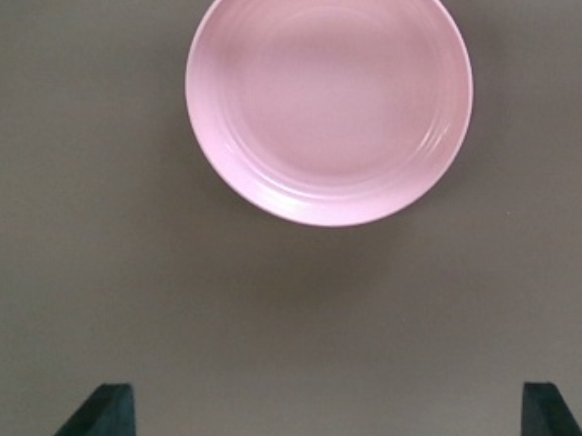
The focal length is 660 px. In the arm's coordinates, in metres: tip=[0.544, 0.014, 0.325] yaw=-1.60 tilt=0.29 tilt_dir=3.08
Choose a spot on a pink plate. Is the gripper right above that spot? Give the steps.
Pink plate: at (328, 87)
Going straight down, the gripper lands at: (360, 67)
Error right in the picture ≈ -0.023 m
Error up in the picture ≈ -0.015 m
Picture right, in the arm's axes = (cos(yaw), sin(yaw)) = (cos(-1.60), sin(-1.60)) = (-0.029, -1.000)
Picture up, in the arm's axes = (-sin(yaw), cos(yaw)) = (1.000, -0.029)
Move = error right × picture right + error up × picture up = -0.023 × (-0.029, -1.000) + (-0.015) × (1.000, -0.029) = (-0.014, 0.023) m
Target = tip + move = (0.544, 0.014) + (-0.014, 0.023) = (0.530, 0.037) m
Distance to move = √((-0.014)² + 0.023²) = 0.027 m
Lined up (within 0.02 m)? 0.027 ≥ 0.02, so no
